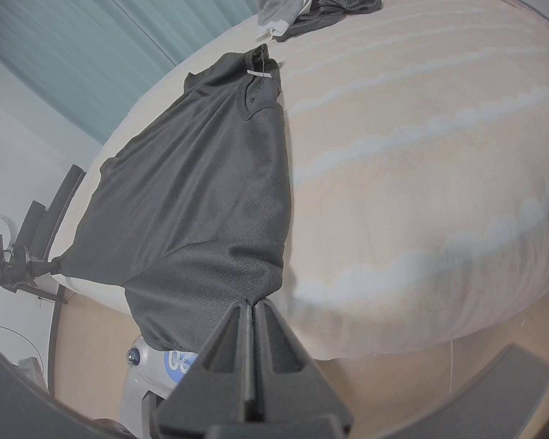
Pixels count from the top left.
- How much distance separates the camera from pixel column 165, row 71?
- Pixel column 165, row 71 sits about 116.9 cm away.
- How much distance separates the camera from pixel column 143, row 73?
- Pixel column 143, row 73 sits about 111.9 cm away.
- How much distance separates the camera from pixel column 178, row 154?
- Pixel column 178, row 154 sits about 22.9 cm away.
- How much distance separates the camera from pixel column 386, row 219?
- Pixel column 386, row 219 sits about 9.7 cm away.
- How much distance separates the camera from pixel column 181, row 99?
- Pixel column 181, row 99 sits about 33.1 cm away.
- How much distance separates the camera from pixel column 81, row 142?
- Pixel column 81, row 142 sits about 148.0 cm away.
